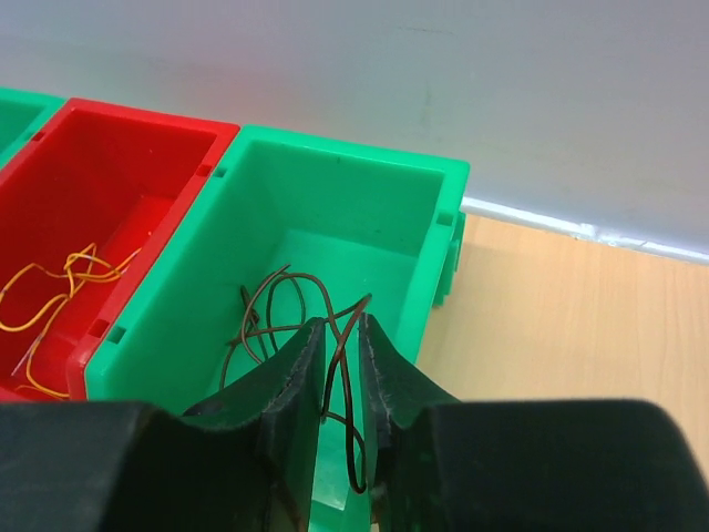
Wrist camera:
1. What depth would a depth sensor at the camera report for the green bin at (343, 194)?
The depth is 23.5 cm.
